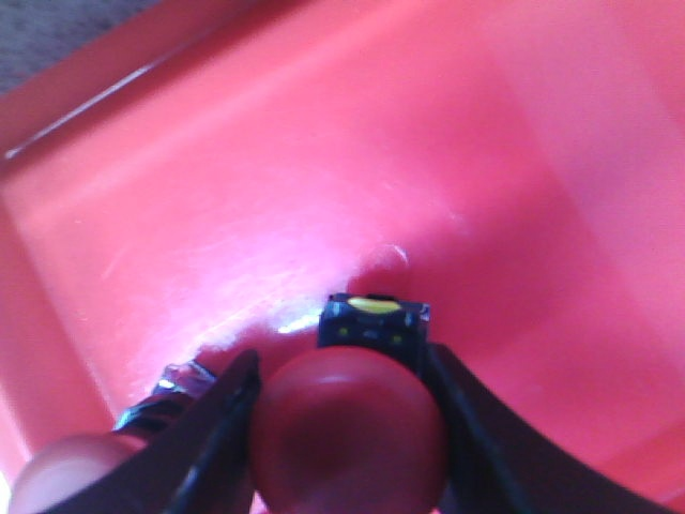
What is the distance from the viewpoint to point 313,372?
9.5 centimetres

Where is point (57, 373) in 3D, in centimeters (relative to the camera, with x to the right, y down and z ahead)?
(-9.8, 4.4, 18.4)

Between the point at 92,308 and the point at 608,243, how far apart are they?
0.595 feet

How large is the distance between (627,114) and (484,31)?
0.055m

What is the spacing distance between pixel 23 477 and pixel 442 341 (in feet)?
0.405

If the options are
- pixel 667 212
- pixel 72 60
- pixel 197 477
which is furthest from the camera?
pixel 667 212

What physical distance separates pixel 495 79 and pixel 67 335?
177 mm

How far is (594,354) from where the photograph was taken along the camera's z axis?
175 mm

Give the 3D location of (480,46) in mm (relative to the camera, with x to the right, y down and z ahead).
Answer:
(48, -68, 182)

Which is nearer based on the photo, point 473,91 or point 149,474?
point 149,474

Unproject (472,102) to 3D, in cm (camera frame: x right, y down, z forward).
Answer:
(4.6, -4.9, 18.2)

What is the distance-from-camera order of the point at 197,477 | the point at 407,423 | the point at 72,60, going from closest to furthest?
1. the point at 197,477
2. the point at 407,423
3. the point at 72,60

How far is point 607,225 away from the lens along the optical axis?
17.5cm

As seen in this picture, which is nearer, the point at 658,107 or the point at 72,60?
the point at 72,60

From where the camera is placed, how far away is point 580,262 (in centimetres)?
17.6

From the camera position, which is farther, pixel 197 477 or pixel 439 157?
pixel 439 157

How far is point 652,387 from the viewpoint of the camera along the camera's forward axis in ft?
0.565

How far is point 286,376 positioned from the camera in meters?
0.097

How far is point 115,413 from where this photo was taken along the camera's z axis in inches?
7.53

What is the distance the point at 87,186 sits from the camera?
0.195m

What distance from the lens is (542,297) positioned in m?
0.177

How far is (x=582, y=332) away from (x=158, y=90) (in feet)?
0.556

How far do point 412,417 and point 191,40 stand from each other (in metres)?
0.153
